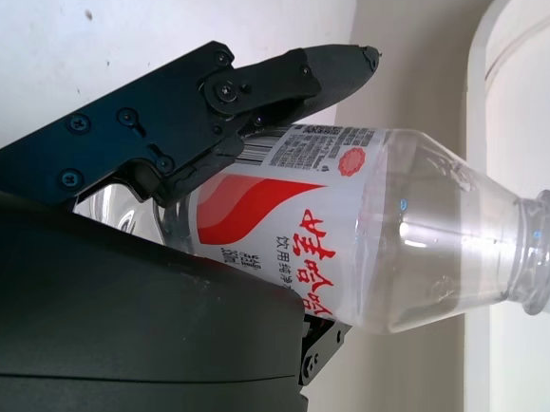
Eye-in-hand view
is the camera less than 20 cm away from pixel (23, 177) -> yes
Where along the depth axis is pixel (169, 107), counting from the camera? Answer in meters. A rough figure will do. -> around 0.08 m
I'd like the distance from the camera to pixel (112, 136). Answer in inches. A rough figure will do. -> around 3 in
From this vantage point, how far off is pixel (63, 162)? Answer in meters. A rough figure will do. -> around 0.07 m
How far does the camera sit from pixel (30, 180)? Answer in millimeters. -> around 64 mm
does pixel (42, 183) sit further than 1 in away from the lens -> yes
